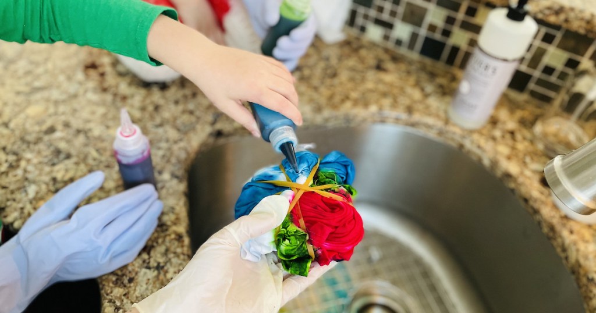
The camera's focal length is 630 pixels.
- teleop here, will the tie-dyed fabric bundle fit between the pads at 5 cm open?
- no
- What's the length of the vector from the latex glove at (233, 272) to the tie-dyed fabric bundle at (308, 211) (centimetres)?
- 8.3 cm
